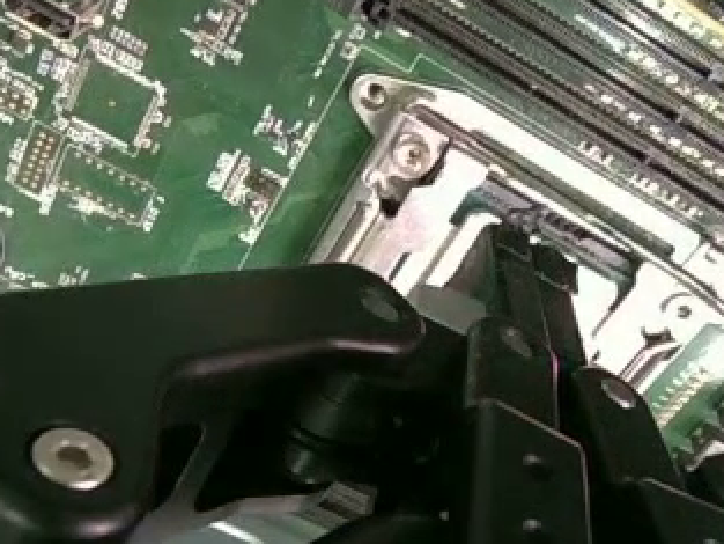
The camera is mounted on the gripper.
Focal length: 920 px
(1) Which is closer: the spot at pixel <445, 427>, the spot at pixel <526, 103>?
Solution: the spot at pixel <445, 427>
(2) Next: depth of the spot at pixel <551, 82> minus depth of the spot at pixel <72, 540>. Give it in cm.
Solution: roughly 11.0cm
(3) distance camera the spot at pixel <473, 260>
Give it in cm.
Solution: roughly 16.1cm
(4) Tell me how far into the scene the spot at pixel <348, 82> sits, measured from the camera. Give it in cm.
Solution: roughly 18.9cm
